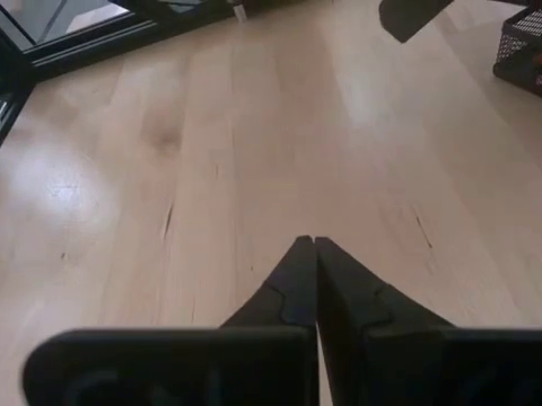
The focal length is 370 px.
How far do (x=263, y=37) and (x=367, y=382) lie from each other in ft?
1.274

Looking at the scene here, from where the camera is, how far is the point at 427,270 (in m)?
0.191

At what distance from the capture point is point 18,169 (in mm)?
375

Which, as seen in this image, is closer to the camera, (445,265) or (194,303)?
(445,265)

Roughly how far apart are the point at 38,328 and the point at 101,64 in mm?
348

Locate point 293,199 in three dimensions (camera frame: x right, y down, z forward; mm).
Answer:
(15, -3, 247)

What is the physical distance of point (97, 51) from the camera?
464 mm

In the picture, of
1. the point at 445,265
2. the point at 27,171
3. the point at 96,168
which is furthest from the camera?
the point at 27,171

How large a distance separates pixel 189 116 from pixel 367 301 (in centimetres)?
30.5

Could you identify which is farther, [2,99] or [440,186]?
[2,99]

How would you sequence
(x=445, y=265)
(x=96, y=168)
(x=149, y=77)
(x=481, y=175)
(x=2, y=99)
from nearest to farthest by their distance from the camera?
(x=445, y=265) < (x=481, y=175) < (x=96, y=168) < (x=149, y=77) < (x=2, y=99)

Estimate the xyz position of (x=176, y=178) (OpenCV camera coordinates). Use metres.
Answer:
(-0.075, -0.019, 0.294)

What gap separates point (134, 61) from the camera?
444 mm

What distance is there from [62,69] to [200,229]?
37.0 cm

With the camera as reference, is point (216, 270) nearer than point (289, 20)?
Yes

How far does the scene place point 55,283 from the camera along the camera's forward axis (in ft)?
0.868

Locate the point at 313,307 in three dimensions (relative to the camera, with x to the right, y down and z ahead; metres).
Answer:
(0.008, 0.019, 0.068)

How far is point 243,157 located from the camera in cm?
28.6

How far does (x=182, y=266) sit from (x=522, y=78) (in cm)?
25.8

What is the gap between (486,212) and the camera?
200mm

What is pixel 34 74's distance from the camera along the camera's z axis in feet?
1.588

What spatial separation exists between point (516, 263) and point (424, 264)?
4.3 centimetres

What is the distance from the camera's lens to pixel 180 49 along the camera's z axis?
0.428 m
